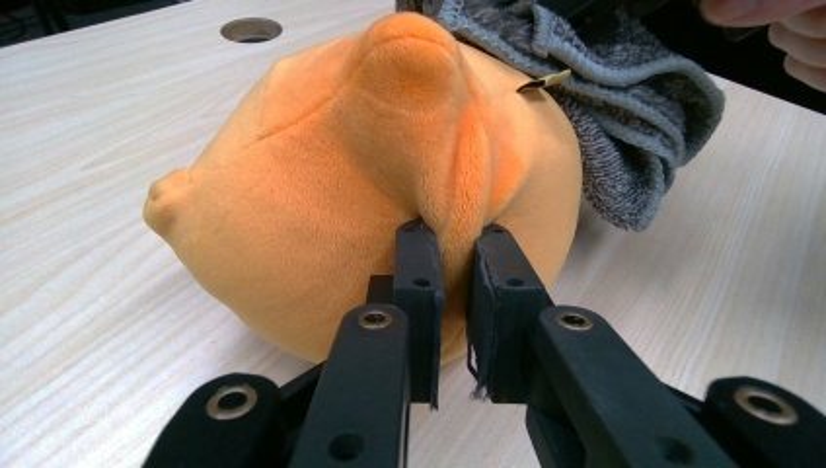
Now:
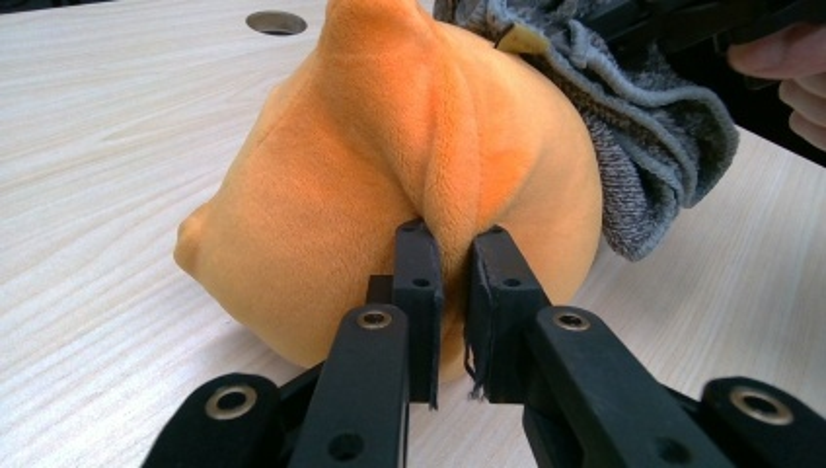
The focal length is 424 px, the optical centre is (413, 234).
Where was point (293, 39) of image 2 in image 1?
[268, 45]
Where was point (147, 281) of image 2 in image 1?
[131, 308]
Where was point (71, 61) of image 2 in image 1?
[48, 92]
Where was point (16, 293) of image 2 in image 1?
[3, 332]
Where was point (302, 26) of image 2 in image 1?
[278, 30]
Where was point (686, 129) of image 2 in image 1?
[667, 95]
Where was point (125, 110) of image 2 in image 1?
[104, 136]
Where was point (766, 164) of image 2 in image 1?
[769, 121]
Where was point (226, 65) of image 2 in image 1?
[202, 79]
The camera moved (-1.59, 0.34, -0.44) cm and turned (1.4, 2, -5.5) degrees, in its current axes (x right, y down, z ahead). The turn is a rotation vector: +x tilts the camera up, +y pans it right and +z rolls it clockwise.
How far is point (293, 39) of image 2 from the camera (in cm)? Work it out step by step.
In image 1: (268, 45)
Lens distortion: small
Corrected for the turn = (268, 45) rotated by (-1.4, -2, 5.5) degrees = (271, 41)
Disparity in x = 271 - 293 = -22 px
Pixels from centre = 271 - 413 = -142 px
Depth = (focal length · move right - pixels from centre · move ahead) / disparity = (424 · (-1.59) - (-142) · (-0.44)) / (-22) = (-674.16 - 62.48) / (-22) = -736.64 / (-22) = 33.5 cm
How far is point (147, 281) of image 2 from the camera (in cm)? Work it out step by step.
In image 1: (131, 308)
Lens distortion: small
Corrected for the turn = (131, 308) rotated by (-1.4, -2, 5.5) degrees = (101, 292)
Disparity in x = 101 - 147 = -46 px
Pixels from centre = 101 - 413 = -312 px
Depth = (focal length · move right - pixels from centre · move ahead) / disparity = (424 · (-1.59) - (-312) · (-0.44)) / (-46) = (-674.16 - 137.28) / (-46) = -811.44 / (-46) = 17.6 cm
